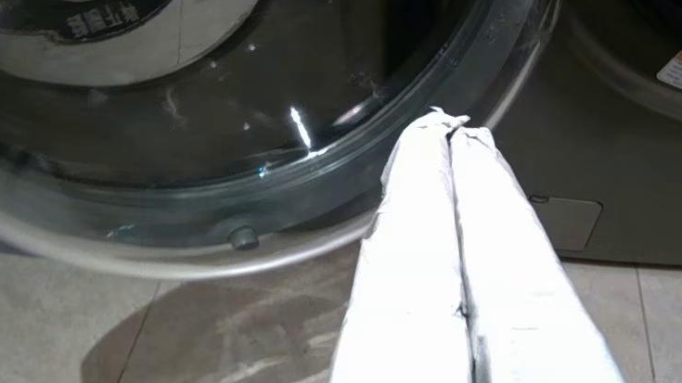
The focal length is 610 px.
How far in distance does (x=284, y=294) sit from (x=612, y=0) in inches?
21.70

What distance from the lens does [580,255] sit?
32.25 inches

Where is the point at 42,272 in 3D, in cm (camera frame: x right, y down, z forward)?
(-42.1, 11.4, 89.2)

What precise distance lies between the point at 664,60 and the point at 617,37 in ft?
0.201

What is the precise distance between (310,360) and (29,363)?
359mm

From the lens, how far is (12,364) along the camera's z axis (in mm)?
809

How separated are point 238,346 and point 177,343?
8.0 cm

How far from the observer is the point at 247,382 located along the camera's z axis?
0.770 m

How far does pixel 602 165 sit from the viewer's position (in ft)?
2.224

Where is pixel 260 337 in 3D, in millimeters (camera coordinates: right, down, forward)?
(-104, 191, 806)

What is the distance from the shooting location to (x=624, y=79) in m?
0.597

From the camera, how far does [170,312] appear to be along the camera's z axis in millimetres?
839

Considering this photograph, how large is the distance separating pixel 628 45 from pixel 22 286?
839mm

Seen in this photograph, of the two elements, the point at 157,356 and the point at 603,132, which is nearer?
the point at 603,132

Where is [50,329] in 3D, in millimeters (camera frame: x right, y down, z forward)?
(-383, 183, 834)

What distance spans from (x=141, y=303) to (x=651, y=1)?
72.7cm

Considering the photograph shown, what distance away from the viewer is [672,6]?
55.8 centimetres

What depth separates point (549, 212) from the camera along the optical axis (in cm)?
75.6

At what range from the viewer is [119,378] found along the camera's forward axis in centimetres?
78.5
